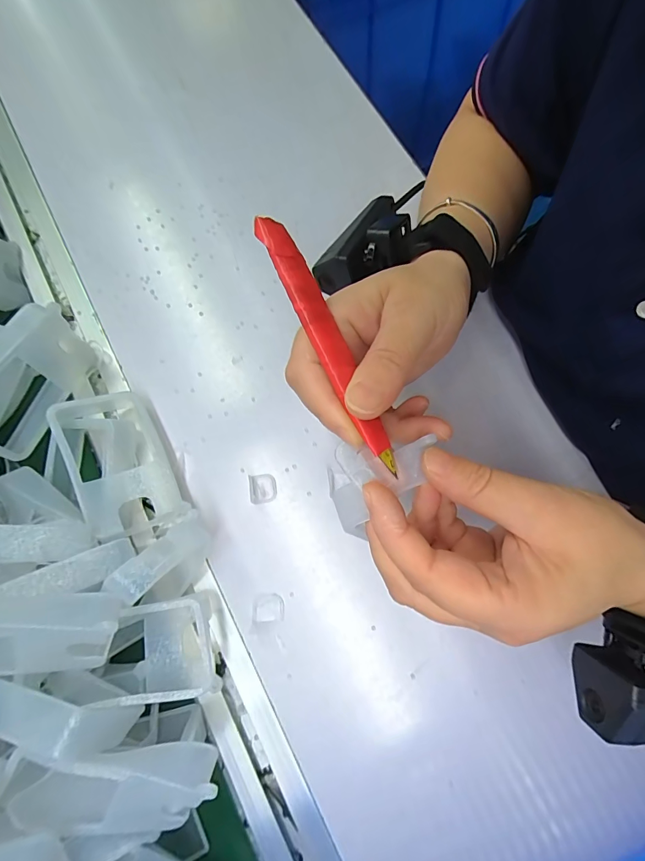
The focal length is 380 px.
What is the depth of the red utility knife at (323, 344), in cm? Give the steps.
Opposite edges: (265, 216), (397, 478)
Physical span across the view: about 12.1 cm
Span in the image = sqrt((397 - 265)^2 + (478 - 216)^2) = 293 px
Distance = focal length * physical span / span in the image = 380 * 12.1 / 293 = 15.7 cm
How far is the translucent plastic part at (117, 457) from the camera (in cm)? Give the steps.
Opposite edges: (79, 399), (135, 537)
Physical span across the view: about 10.1 cm
Span in the image = sqrt((135 - 79)^2 + (537 - 399)^2) = 149 px
Distance = focal length * physical span / span in the image = 380 * 10.1 / 149 = 25.8 cm
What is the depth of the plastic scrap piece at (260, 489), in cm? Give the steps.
Opposite edges: (262, 474), (262, 504)
Physical span across the view: about 2.1 cm
Span in the image = 504 - 474 = 30 px
Distance = focal length * physical span / span in the image = 380 * 2.1 / 30 = 26.6 cm
